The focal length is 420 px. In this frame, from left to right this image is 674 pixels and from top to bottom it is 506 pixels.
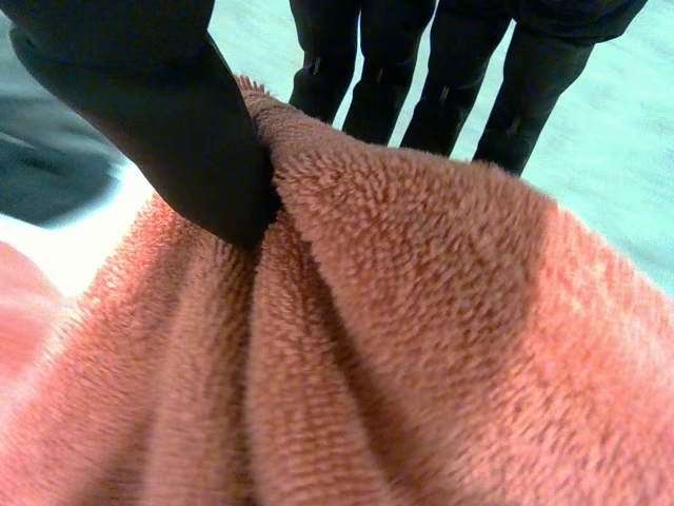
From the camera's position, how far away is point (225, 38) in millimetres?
597

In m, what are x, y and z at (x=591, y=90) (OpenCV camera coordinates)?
(0.278, -0.171, 0.442)

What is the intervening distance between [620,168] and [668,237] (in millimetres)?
88

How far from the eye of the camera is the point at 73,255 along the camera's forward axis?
1.017 feet

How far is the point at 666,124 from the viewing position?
1.383ft

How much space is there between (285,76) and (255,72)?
0.047 meters

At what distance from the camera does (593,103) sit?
1.455 feet

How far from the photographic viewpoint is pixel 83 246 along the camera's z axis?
325mm

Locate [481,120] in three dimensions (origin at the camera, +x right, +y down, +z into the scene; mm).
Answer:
(177, -154, 494)

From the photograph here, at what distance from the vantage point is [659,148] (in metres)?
0.427

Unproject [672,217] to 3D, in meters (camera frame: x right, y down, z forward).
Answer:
(0.357, -0.033, 0.432)

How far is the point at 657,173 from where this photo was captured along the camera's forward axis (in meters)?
0.431

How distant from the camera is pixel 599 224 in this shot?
0.460 m

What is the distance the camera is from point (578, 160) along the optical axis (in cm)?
45.9
